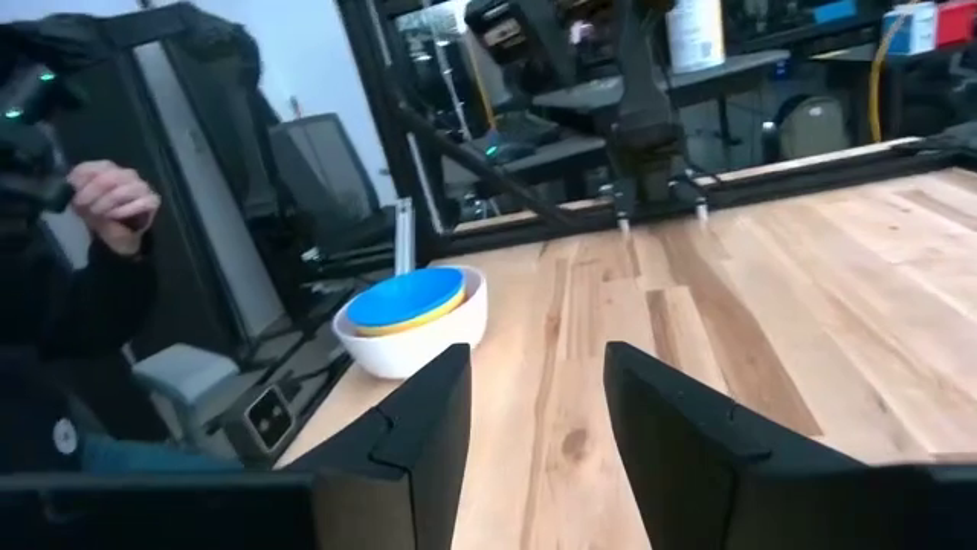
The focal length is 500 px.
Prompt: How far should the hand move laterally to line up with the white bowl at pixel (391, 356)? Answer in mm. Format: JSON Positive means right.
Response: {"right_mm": -112}

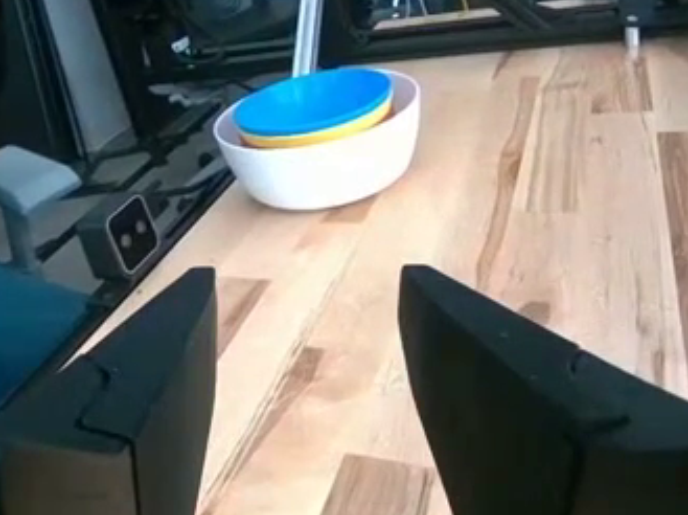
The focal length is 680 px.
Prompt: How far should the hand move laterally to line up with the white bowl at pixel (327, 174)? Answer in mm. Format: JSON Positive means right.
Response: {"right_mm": 41}

